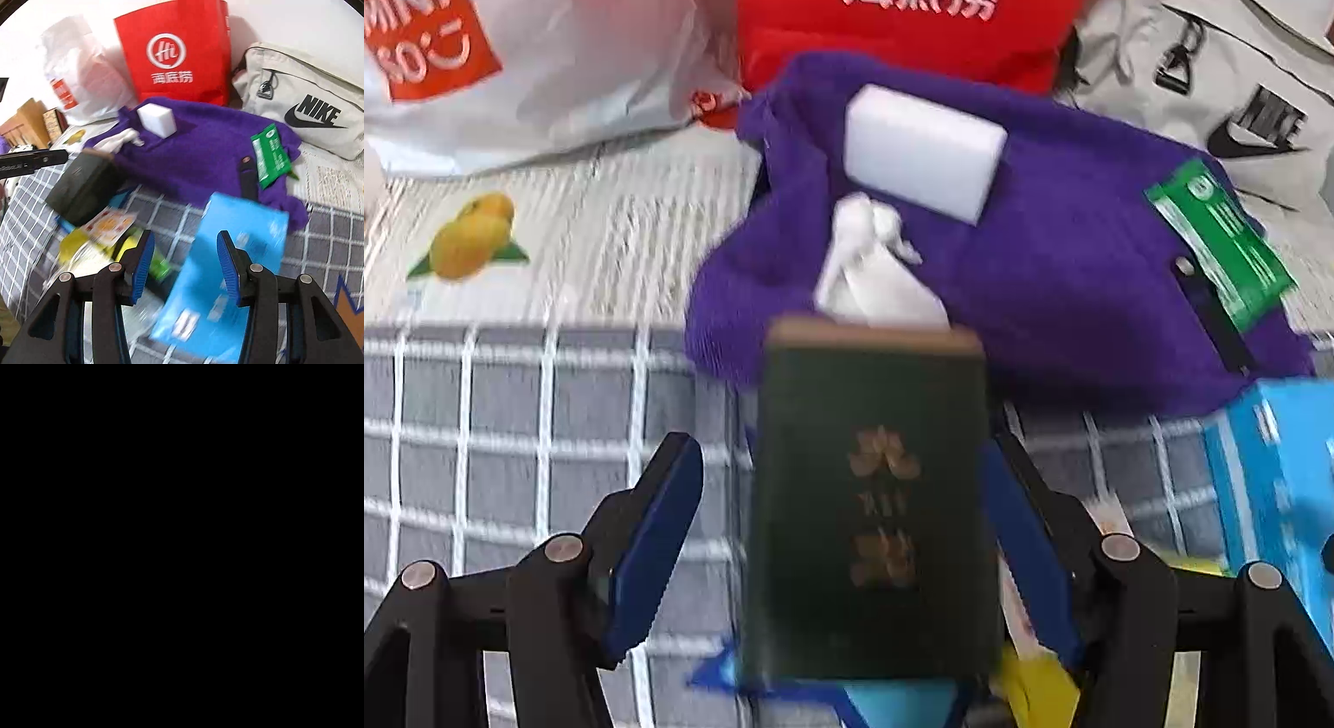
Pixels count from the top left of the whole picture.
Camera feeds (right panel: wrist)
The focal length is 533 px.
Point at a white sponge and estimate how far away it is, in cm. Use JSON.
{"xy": [924, 155], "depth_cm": 26.9}
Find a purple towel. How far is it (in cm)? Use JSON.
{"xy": [1067, 259], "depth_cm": 29.1}
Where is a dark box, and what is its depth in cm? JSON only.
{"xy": [868, 511], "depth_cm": 14.9}
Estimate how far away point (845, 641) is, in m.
0.128
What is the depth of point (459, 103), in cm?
21.4
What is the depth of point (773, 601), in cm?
13.3
